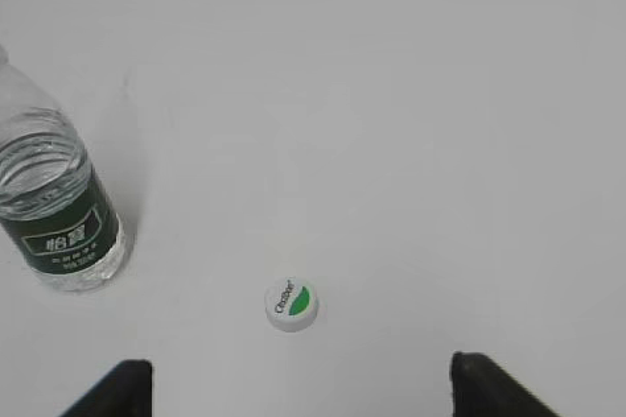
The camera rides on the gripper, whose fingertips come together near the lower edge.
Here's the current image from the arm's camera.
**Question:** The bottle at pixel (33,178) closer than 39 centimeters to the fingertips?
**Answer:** yes

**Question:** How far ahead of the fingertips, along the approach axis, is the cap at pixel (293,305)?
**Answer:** About 23.0 centimeters.

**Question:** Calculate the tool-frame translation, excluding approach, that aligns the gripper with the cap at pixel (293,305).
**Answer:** 0.1 centimeters left / 9.7 centimeters down.

